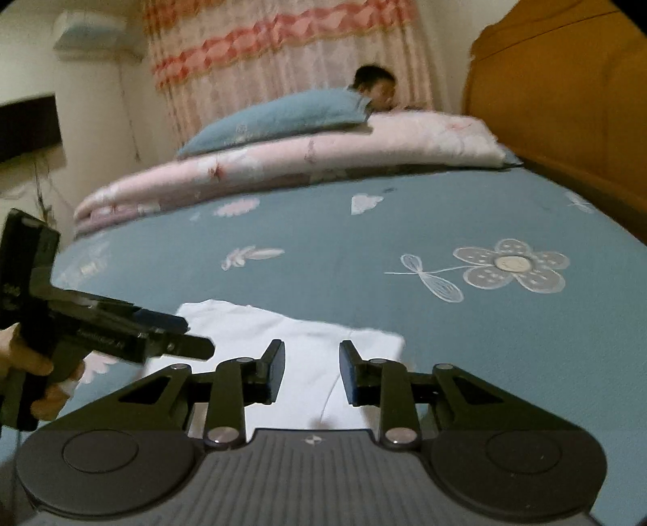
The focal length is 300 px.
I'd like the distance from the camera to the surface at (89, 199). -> around 117.4 cm
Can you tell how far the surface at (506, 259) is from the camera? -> around 32.7 cm
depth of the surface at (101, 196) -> around 113.0 cm
